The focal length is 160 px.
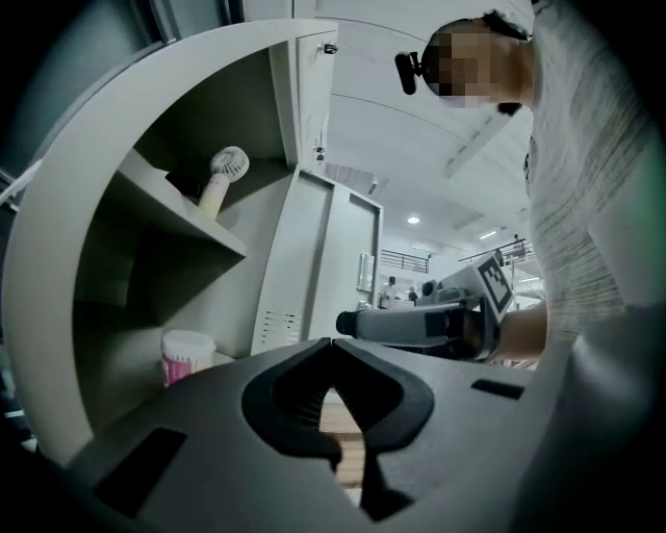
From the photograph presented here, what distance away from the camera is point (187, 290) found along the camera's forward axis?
25.3 centimetres

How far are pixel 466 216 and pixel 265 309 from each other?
323.1 cm

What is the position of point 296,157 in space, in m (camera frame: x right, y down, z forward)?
(-0.082, -0.233, 0.296)

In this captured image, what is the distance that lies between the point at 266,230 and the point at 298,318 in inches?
7.30

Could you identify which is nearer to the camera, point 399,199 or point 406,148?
point 406,148

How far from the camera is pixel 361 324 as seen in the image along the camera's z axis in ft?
0.39

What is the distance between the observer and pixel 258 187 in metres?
0.32

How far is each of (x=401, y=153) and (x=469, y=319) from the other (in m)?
2.08

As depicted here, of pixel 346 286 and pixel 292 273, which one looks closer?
pixel 292 273

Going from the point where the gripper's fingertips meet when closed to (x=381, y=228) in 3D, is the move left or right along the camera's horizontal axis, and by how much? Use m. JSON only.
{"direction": "right", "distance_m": 0.121}

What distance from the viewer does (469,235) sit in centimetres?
266.0

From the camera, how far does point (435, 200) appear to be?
6.834ft

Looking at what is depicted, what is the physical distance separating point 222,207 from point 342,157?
191.7cm

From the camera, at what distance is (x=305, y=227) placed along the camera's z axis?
322 millimetres

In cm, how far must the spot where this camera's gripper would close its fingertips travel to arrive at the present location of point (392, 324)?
3.9

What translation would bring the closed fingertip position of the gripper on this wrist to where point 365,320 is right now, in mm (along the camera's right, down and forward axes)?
(17, -10, 9)

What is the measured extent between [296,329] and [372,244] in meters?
0.28

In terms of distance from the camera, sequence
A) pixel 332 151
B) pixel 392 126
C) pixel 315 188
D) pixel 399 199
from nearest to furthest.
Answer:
pixel 315 188 → pixel 392 126 → pixel 332 151 → pixel 399 199

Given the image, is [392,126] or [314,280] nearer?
[314,280]

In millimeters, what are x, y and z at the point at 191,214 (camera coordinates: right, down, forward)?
(-153, -55, 132)

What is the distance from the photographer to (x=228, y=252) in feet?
0.92

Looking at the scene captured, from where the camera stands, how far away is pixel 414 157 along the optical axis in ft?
5.04

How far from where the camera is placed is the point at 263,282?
262mm

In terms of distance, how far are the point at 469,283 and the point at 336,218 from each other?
28.1 cm

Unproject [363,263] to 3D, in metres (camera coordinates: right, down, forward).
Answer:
(0.073, -0.004, 0.380)

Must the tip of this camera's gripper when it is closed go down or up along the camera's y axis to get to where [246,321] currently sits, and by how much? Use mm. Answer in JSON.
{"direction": "down", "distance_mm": 51}

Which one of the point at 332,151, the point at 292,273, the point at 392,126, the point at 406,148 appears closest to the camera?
the point at 292,273
